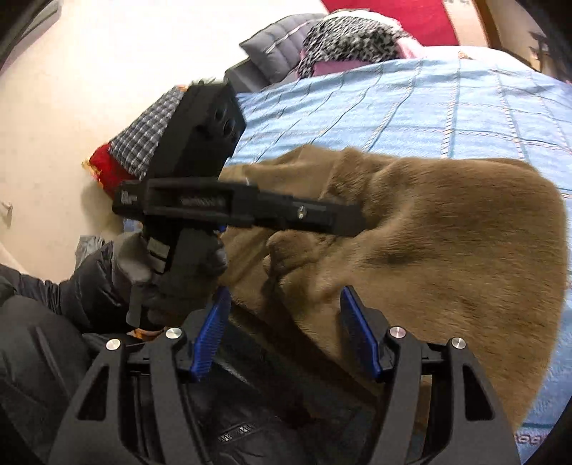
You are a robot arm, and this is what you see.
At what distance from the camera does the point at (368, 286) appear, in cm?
around 11.9 cm

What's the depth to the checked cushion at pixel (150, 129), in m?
around 0.677 m

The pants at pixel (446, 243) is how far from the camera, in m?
around 0.099 m

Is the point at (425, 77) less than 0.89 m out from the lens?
yes

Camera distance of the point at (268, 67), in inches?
around 46.9 in

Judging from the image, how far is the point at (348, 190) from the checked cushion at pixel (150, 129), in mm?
around 865 mm

